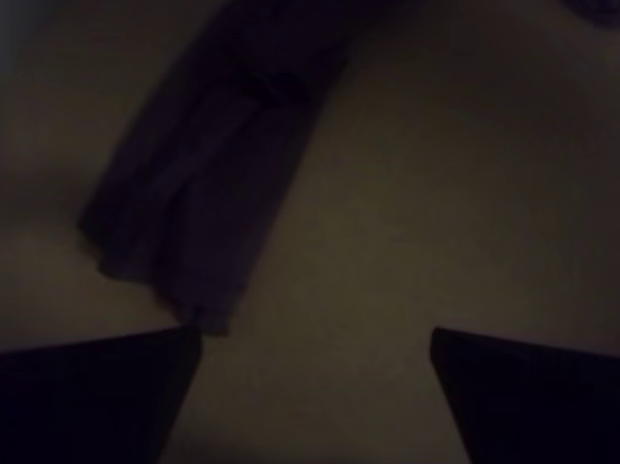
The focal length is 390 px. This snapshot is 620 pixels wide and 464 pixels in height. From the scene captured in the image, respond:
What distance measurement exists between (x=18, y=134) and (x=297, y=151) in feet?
0.882

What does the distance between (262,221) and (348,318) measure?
0.082m

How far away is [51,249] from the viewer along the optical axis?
0.839 feet

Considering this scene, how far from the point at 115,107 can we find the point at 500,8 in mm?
362

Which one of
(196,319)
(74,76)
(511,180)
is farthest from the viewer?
(74,76)

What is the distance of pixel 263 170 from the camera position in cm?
25.3

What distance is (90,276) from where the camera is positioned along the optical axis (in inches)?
9.87

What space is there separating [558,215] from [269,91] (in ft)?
0.772

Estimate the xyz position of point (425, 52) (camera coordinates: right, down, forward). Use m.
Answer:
(0.094, -0.148, 0.284)

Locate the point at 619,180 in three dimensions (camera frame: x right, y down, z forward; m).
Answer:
(0.269, -0.047, 0.257)

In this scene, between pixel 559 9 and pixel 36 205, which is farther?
pixel 559 9

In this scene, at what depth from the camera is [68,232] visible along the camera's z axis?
0.848 feet

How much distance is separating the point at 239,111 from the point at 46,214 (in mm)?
178

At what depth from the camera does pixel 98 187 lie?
0.867ft

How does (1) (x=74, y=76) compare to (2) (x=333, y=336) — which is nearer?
(2) (x=333, y=336)

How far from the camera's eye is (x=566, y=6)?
30.1 centimetres

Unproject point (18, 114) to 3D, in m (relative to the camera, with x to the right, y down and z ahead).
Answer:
(-0.283, -0.116, 0.286)

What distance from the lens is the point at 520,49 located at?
28.5 cm

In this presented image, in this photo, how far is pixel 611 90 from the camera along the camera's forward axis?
27.7 cm

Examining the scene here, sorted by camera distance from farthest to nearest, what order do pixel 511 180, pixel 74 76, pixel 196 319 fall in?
1. pixel 74 76
2. pixel 511 180
3. pixel 196 319

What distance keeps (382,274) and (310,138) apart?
10.6 cm

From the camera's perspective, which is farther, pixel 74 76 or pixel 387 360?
pixel 74 76

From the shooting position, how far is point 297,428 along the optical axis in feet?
0.742
